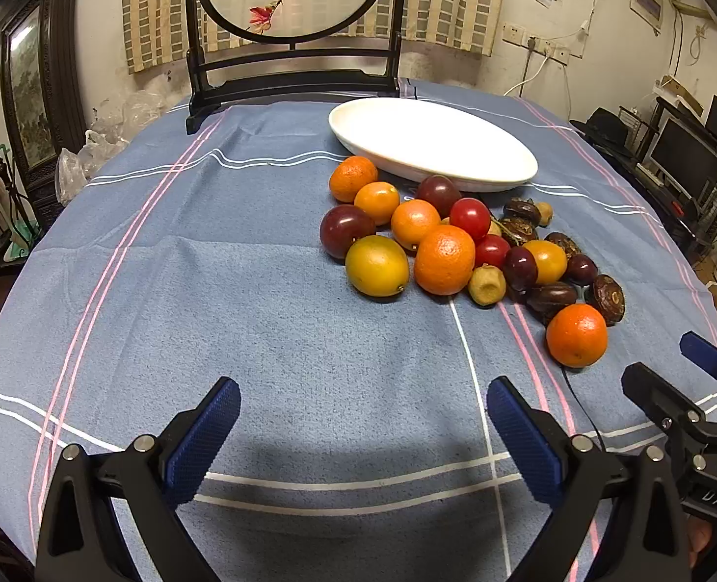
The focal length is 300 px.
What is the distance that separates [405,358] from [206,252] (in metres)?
0.163

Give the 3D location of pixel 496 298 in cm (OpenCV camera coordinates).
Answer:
(9.1, 0.5, 18.4)

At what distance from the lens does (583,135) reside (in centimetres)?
92.4

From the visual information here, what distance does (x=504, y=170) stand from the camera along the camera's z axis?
0.319 m

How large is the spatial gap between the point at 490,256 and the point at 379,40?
1.109 meters

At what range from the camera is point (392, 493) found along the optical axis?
0.118 metres

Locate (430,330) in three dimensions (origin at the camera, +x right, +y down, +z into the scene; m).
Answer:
(0.043, 0.024, 0.178)

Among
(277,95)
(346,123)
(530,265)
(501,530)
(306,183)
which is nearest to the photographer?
(501,530)

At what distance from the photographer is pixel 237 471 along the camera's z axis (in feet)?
0.394

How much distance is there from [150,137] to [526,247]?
55.0 centimetres

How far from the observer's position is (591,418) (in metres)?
0.136

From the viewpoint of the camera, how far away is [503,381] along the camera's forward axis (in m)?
0.098

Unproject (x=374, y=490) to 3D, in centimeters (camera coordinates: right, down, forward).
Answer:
(0.7, 9.3, 11.8)

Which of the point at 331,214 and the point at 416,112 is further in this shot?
the point at 416,112

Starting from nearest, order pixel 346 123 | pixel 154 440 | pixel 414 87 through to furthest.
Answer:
pixel 154 440 < pixel 346 123 < pixel 414 87

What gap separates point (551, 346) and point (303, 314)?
6.21 inches

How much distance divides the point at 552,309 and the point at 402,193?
168mm

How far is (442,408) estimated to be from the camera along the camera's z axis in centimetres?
14.6

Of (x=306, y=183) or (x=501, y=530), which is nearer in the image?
(x=501, y=530)

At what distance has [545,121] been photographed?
51.1 cm

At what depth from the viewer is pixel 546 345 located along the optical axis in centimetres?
17.4

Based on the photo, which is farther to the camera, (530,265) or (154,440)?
(530,265)

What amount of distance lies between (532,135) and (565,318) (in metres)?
0.472
